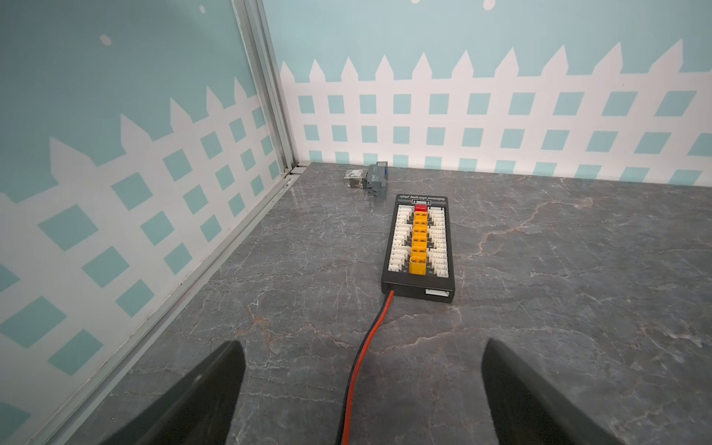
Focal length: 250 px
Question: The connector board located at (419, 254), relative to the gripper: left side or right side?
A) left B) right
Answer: B

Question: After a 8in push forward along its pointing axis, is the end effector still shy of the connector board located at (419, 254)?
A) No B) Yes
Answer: A

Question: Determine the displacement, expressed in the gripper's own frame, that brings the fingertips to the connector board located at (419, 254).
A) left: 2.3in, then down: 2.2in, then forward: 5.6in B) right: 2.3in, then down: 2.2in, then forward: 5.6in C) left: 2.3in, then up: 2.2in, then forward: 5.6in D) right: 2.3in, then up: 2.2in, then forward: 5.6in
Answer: B

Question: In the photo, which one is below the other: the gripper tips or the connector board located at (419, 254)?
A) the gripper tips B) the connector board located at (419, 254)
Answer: A

